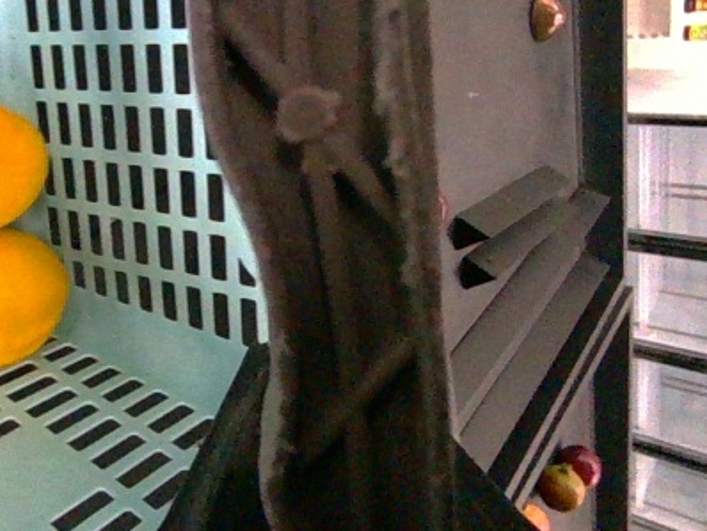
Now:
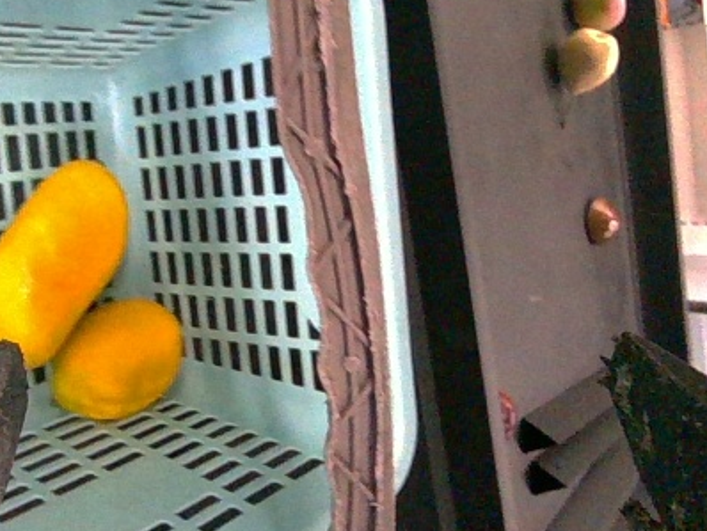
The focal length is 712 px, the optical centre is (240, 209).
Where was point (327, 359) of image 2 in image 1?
moved
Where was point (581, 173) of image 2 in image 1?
out of view
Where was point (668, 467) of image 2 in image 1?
on the gripper
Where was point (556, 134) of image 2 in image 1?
out of view
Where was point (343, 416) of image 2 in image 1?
moved
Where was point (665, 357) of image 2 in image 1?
on the gripper
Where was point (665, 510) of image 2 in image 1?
on the gripper
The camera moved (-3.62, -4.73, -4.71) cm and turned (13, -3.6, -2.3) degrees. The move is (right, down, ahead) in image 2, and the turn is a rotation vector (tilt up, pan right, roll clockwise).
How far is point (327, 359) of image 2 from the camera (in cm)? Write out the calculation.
Same point in image 1: it moved, so can't triangulate
Depth by eye ≈ 15.2 cm
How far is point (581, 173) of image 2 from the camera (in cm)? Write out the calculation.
Same point in image 1: out of view, so can't triangulate
Depth by eye ≈ 107.7 cm
